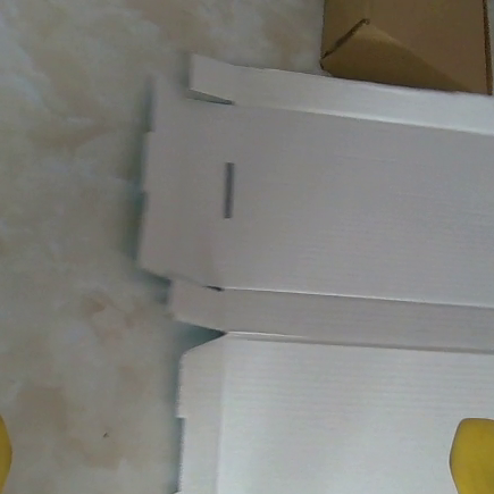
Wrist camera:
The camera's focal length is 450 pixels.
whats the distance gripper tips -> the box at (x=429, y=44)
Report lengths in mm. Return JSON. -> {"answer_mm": 383}
